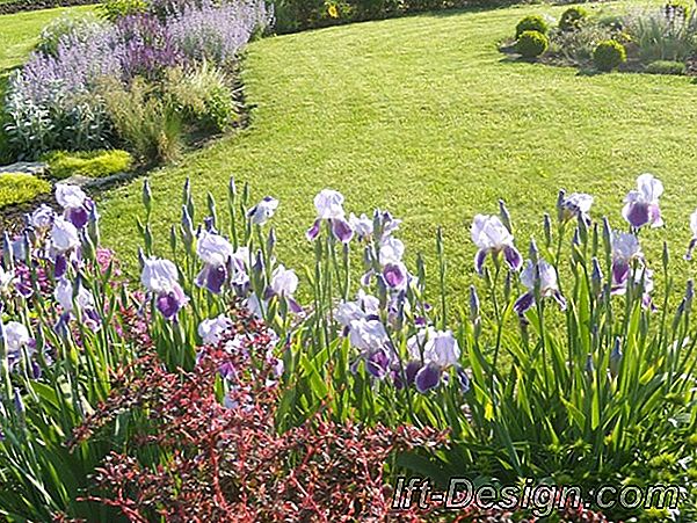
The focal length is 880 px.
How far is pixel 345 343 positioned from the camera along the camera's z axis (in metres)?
2.68

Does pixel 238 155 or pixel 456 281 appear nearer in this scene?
pixel 456 281

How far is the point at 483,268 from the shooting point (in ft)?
8.40

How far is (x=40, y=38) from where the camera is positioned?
44.3 ft

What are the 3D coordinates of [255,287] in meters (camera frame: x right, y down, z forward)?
(-0.26, 0.07, 2.47)

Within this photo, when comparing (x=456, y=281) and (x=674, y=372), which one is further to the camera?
(x=456, y=281)

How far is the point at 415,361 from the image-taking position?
7.86 ft

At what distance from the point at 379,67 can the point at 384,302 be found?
8.56 meters

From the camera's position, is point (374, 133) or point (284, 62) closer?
point (374, 133)

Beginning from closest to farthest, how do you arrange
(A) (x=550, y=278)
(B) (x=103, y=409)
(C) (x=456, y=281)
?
1. (B) (x=103, y=409)
2. (A) (x=550, y=278)
3. (C) (x=456, y=281)

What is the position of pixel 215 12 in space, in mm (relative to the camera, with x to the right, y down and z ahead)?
(-1706, -3190, 11233)

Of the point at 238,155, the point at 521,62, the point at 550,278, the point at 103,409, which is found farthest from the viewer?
the point at 521,62

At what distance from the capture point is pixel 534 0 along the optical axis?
1499 cm

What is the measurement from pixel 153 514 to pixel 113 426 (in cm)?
31

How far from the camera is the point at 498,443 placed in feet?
8.13

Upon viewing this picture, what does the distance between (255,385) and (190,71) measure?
294 inches

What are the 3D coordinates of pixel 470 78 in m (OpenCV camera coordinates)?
(1.36, -2.05, 9.81)

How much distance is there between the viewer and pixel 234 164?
7492 millimetres

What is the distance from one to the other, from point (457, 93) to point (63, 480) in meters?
7.47

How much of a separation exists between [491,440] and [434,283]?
2.53 m

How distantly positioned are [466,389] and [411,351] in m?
0.19

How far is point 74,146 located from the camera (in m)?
8.19

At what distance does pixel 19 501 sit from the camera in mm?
2505
